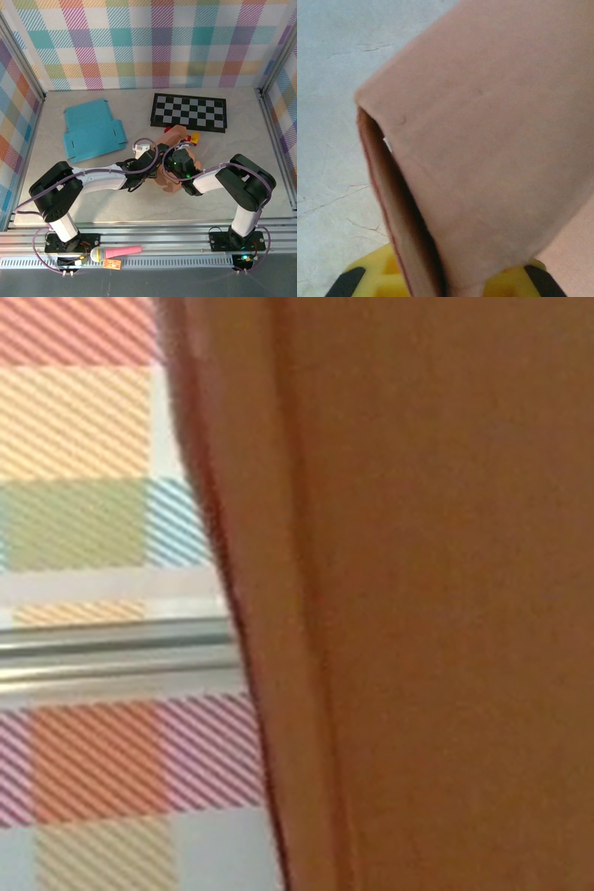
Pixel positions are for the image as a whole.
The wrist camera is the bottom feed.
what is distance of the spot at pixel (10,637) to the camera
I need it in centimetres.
Maybe 79.6 centimetres.

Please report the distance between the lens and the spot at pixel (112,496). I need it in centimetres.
I'd estimate 70.0 centimetres.

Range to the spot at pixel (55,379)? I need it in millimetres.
Somewhere near 620 millimetres.

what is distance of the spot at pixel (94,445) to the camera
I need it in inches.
It's roughly 26.2 inches from the lens.

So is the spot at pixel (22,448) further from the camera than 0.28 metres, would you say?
Yes.

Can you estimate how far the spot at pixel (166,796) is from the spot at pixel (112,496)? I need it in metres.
About 0.206 metres.

